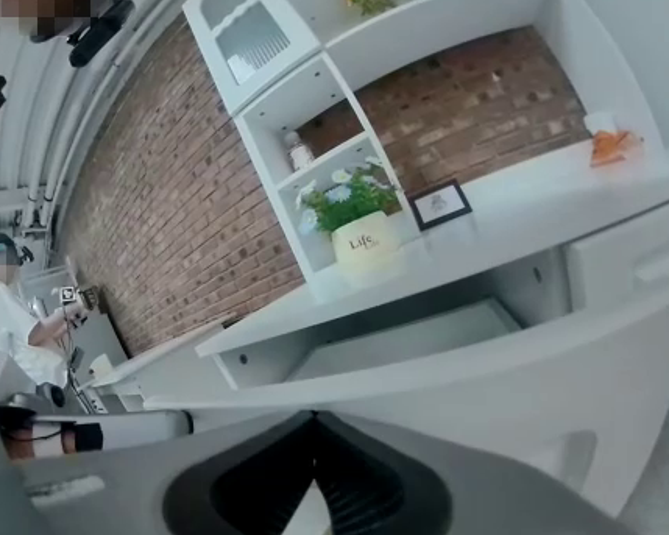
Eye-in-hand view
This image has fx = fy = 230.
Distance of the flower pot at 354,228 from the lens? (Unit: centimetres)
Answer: roughly 41.6 centimetres
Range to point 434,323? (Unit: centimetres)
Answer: roughly 37.2 centimetres
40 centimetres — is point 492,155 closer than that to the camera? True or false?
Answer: false
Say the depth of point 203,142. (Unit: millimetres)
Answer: roughly 976 millimetres
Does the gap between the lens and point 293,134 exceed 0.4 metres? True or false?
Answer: true
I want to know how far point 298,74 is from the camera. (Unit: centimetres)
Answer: roughly 51.0 centimetres
